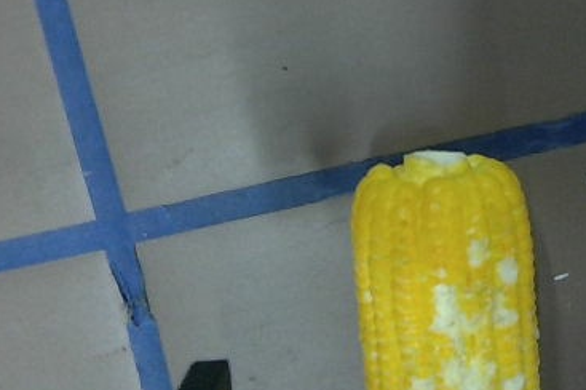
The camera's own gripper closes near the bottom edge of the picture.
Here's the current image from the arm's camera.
- the corn at 444,274 forward distance from tips along the approach axis: 3 centimetres.
